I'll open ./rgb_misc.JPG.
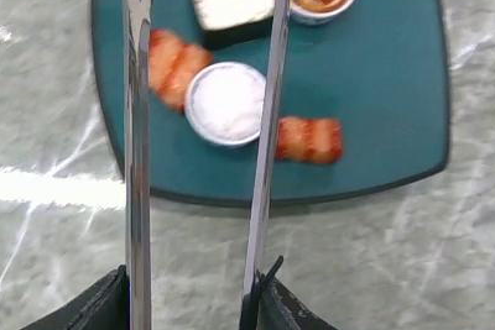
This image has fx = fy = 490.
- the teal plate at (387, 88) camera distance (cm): 25.9
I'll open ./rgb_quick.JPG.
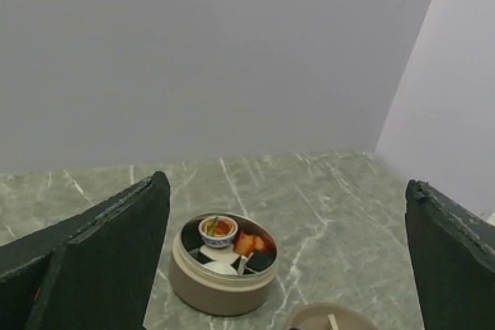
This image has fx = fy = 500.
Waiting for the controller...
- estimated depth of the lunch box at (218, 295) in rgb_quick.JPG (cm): 49.1
